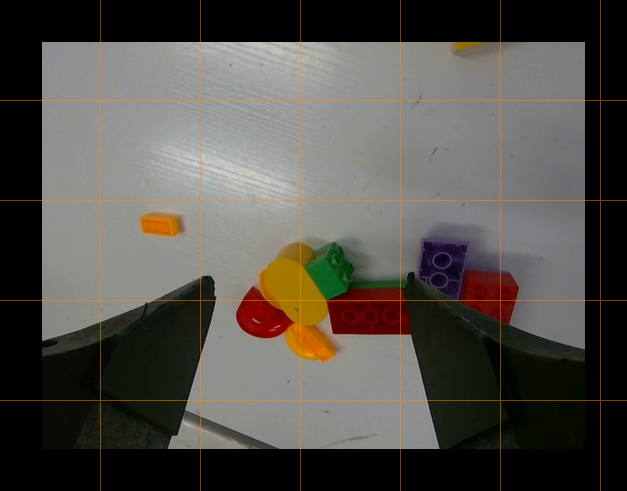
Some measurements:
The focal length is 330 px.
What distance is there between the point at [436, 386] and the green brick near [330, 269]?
14.5 cm.

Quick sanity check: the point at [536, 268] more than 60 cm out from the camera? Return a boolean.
False

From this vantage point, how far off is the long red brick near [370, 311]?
25.8 cm.

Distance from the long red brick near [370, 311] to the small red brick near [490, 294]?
8.5 cm.

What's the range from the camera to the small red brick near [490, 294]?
22.2 cm.

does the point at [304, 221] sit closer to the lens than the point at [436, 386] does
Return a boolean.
False

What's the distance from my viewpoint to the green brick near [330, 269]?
24.9 cm.

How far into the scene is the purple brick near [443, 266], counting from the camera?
23.9 cm.

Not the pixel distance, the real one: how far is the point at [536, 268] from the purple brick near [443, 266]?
7.2 cm.

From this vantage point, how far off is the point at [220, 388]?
37.7 cm.

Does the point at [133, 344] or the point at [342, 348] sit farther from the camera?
The point at [342, 348].

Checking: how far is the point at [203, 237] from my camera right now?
30.1 cm.

